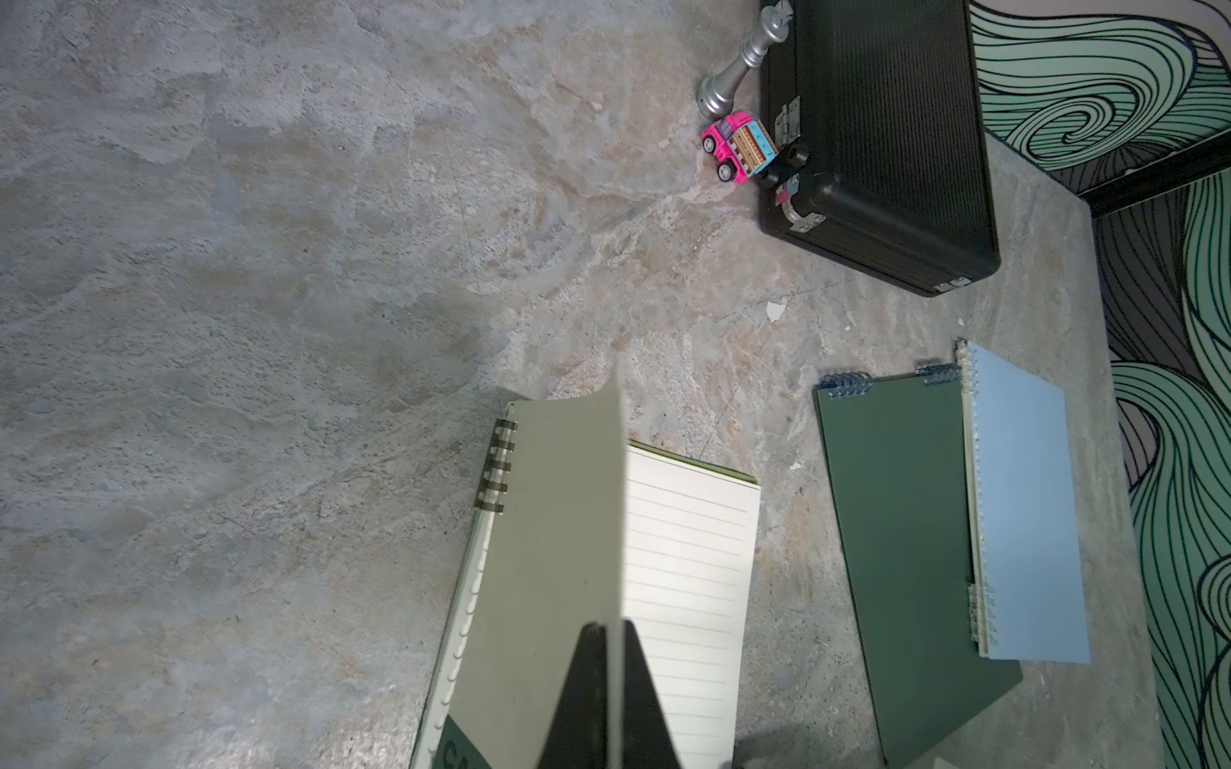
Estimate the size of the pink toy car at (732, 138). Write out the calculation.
Actual size ≈ 4.6 cm
Edge pixels: (720, 118), (754, 175)
Size in pixels = √((754 − 720)² + (175 − 118)²) = 66 px
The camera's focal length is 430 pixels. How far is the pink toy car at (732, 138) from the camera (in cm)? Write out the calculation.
Depth = focal length × actual size ÷ size in pixels = 430 × 4.6 ÷ 66 = 30.0 cm
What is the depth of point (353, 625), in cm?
20.0
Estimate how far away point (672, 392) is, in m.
0.29
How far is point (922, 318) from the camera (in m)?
0.41
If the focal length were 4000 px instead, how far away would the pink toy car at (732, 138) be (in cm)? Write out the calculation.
Depth = focal length × actual size ÷ size in pixels = 4000 × 4.6 ÷ 66 = 278.8 cm
